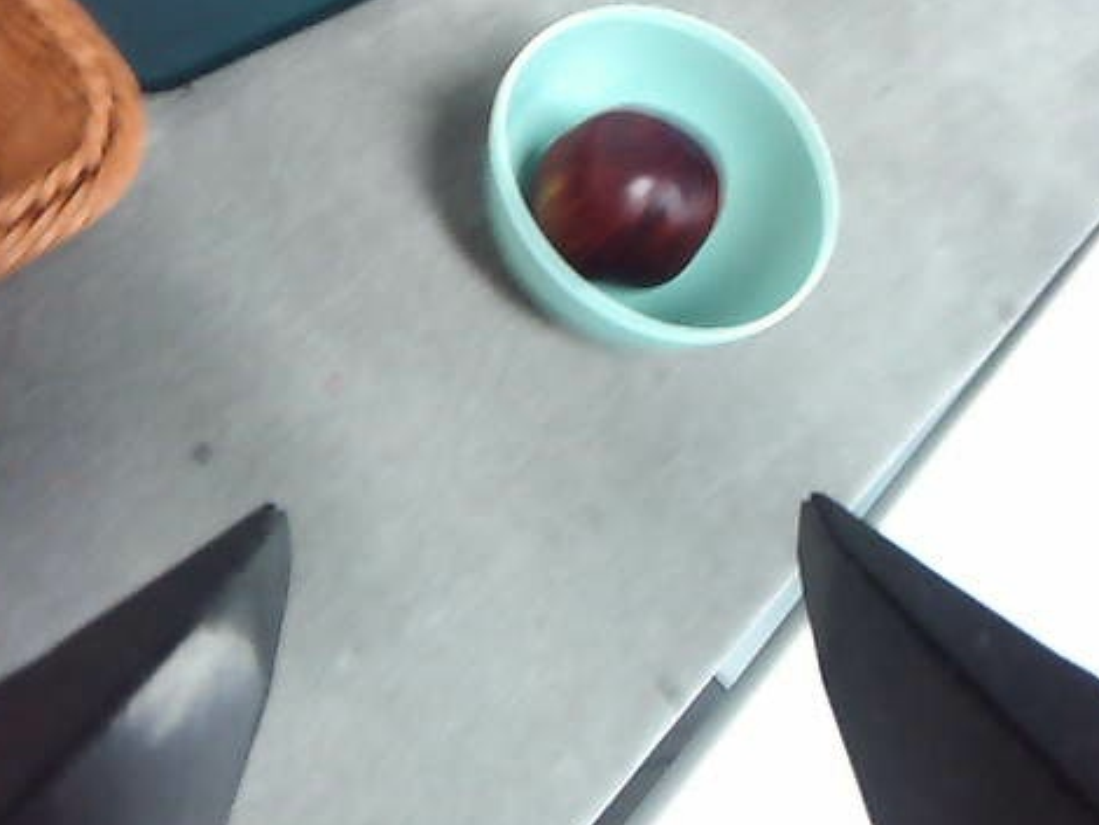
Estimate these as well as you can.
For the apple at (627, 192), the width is 59 mm.
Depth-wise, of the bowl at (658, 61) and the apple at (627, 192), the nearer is the apple.
